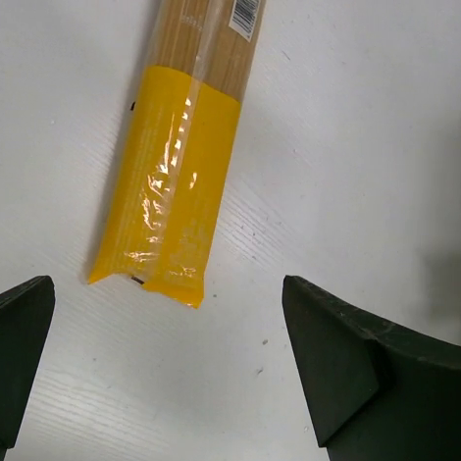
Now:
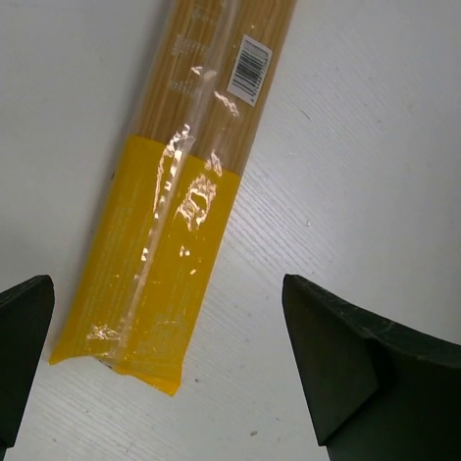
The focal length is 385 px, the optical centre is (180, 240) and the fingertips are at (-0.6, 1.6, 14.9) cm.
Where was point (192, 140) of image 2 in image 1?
[203, 69]
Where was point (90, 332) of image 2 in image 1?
[127, 247]
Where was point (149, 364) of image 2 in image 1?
[179, 275]
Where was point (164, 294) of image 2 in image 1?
[187, 210]
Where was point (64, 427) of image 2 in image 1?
[103, 345]
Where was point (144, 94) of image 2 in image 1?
[157, 30]
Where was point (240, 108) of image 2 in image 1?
[239, 42]
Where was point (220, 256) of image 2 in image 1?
[228, 176]
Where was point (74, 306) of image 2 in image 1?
[110, 222]
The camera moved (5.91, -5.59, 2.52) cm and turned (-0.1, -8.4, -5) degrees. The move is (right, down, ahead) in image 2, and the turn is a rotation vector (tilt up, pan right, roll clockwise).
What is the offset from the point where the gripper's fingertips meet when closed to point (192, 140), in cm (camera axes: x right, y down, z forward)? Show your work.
In image 1: (203, 69)
Lens distortion: small
With the camera's turn undone = (203, 69) rotated by (0.1, 8.4, 5) degrees = (276, 70)
Shift in x = 276 - 192 = 84 px
Pixels from centre = 276 - 180 = 96 px
Depth = (focal length * move right - pixels from centre * move ahead) / shift = (385 * 5.91 - 96 * 2.52) / 84 = (2275.35 - 241.92) / 84 = 2033.43 / 84 = 24.2 cm
Right of the camera = (x - centre x) * depth / focal length = (192 - 180) * 24.2 / 385 = 0.8 cm
Down from the camera = (y - centre y) * depth / focal length = (140 - 240) * 24.2 / 385 = -6.3 cm
From the fingertips = (right, down, depth) - fingertips = (0.8, -6.3, 24.2) - (-0.6, 1.6, 14.9) = (1.4, -7.9, 9.3) cm
Would closing now pinch that exact spot? no
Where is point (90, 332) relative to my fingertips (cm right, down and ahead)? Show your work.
In image 1: (127, 247)
Lens distortion: small
With the camera's turn undone = (127, 247) rotated by (0.1, 8.4, 5) degrees = (183, 244)
Shift in x = 183 - 90 = 93 px
Pixels from centre = 183 - 180 = 3 px
Depth = (focal length * move right - pixels from centre * move ahead) / shift = (385 * 5.91 - 3 * 2.52) / 93 = (2275.35 - 7.56) / 93 = 2267.79 / 93 = 24.4 cm
Right of the camera = (x - centre x) * depth / focal length = (90 - 180) * 24.4 / 385 = -5.7 cm
Down from the camera = (y - centre y) * depth / focal length = (332 - 240) * 24.4 / 385 = 5.8 cm
From the fingertips = (right, down, depth) - fingertips = (-5.7, 5.8, 24.4) - (-0.6, 1.6, 14.9) = (-5.1, 4.2, 9.5) cm
Would closing now pinch that exact spot? no
